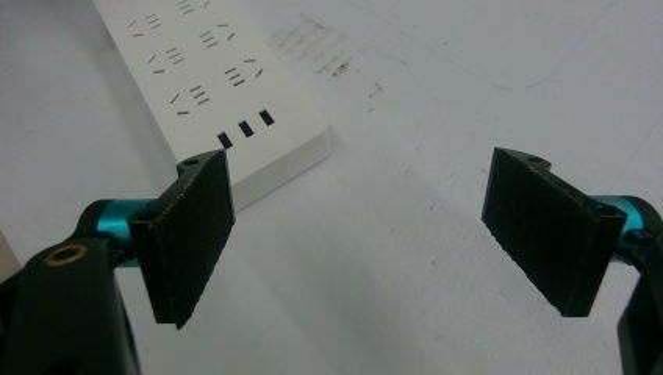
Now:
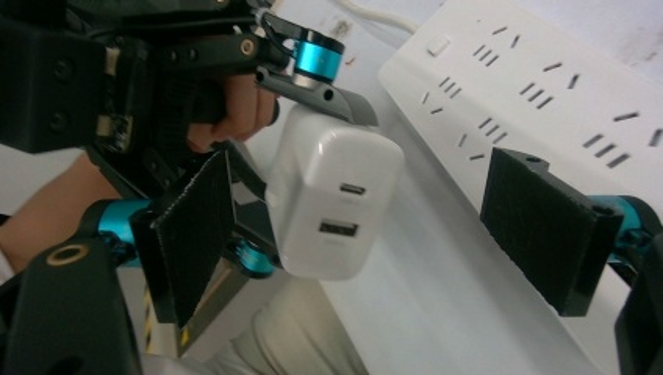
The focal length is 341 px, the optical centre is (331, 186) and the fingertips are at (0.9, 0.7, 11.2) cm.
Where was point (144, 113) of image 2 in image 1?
out of view
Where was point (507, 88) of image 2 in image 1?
[193, 31]
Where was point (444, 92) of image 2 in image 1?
[148, 23]
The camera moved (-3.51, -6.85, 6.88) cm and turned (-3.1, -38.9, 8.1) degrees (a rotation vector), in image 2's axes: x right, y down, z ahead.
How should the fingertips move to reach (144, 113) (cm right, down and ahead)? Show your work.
Match in image 1: out of view, so can't triangulate
Depth by eye ~ 14.1 cm
Right of the camera = (x - centre x) * depth / focal length = (144 - 331) * 14.1 / 341 = -7.7 cm
Down from the camera = (y - centre y) * depth / focal length = (113 - 186) * 14.1 / 341 = -3.0 cm
From the fingertips = (right, down, depth) - fingertips = (-7.7, -3.0, 14.1) - (0.9, 0.7, 11.2) = (-8.6, -3.7, 2.9) cm
If I closed now, would that point be between the fingertips? no
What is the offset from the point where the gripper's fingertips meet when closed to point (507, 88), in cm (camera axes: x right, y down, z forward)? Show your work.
Match in image 1: (193, 31)
Lens distortion: small
Without the rotation = (193, 31) rotated by (3.1, 38.9, -8.1) degrees = (412, 21)
Parallax in x = 412 - 507 = -95 px
Pixels from centre = 412 - 331 = 81 px
Depth = (focal length * move right - pixels from centre * move ahead) / parallax = (341 * (-3.51) - 81 * 6.88) / (-95) = (-1196.91 - 557.28) / (-95) = -1754.19 / (-95) = 18.5 cm
Right of the camera = (x - centre x) * depth / focal length = (507 - 331) * 18.5 / 341 = 9.5 cm
Down from the camera = (y - centre y) * depth / focal length = (88 - 186) * 18.5 / 341 = -5.3 cm
From the fingertips = (right, down, depth) - fingertips = (9.5, -5.3, 18.5) - (0.9, 0.7, 11.2) = (8.6, -6.0, 7.3) cm
If I closed now, would that point be between the fingertips? no
